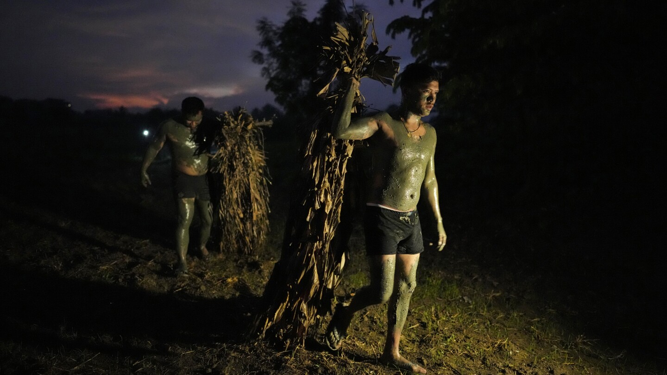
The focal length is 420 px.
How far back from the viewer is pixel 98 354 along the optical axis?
10.8 feet

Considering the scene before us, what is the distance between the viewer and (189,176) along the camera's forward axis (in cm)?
504

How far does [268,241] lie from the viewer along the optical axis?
22.5 ft

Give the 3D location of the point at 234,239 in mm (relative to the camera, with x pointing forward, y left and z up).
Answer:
(5867, 1375, -721)

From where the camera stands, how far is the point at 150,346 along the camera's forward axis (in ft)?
11.2

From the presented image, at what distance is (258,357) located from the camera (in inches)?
126

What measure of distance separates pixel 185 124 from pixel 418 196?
313 centimetres

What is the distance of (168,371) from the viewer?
3072mm

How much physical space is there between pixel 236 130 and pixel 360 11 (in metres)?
2.96

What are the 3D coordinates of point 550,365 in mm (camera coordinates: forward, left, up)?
(3658, -1872, -1540)

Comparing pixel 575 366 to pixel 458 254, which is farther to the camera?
pixel 458 254

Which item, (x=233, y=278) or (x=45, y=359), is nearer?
(x=45, y=359)

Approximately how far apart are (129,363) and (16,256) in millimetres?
3156

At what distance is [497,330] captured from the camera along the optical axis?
425cm

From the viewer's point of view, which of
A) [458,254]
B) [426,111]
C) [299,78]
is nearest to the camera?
[426,111]

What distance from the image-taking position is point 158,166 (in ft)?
52.6

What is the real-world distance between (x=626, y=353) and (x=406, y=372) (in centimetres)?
235

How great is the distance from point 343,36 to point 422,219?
20.4ft

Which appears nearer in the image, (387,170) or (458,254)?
(387,170)

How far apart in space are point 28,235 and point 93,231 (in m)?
0.83

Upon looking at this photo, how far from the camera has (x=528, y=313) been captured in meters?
4.80

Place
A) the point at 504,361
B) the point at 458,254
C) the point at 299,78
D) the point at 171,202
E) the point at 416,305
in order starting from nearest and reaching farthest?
the point at 504,361
the point at 416,305
the point at 458,254
the point at 171,202
the point at 299,78

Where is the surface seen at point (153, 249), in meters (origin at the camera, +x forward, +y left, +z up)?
(6.05, 2.57, -0.89)
